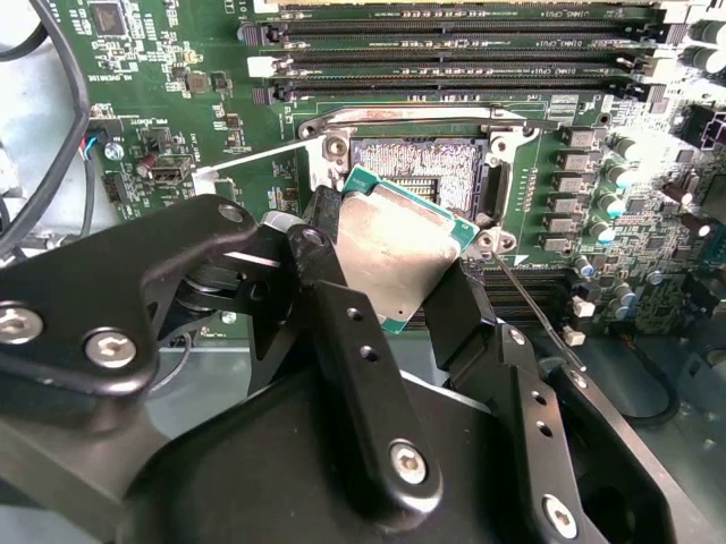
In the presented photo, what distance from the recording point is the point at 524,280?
235mm

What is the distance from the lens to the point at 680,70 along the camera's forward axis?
18.0 cm

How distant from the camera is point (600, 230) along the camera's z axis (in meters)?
0.212

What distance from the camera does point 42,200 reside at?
0.159 metres

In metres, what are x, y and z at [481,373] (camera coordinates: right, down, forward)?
(0.029, 0.025, 0.110)

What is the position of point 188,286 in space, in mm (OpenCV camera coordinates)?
(-41, 4, 106)

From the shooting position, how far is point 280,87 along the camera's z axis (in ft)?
0.561

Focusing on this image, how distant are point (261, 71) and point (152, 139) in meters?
0.065

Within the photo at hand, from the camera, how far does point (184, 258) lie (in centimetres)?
8.8

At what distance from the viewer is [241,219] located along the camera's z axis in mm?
106

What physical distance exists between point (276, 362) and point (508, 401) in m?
0.051

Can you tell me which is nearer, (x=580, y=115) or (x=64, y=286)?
(x=64, y=286)

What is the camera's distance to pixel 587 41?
0.170 meters

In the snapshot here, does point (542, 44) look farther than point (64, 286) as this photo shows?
Yes

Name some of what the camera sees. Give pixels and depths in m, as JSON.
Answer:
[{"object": "cpu", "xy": [398, 244], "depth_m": 0.141}]

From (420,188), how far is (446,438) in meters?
0.142

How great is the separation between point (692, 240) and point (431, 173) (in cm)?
13.9

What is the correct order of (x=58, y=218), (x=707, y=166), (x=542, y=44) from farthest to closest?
(x=58, y=218)
(x=707, y=166)
(x=542, y=44)
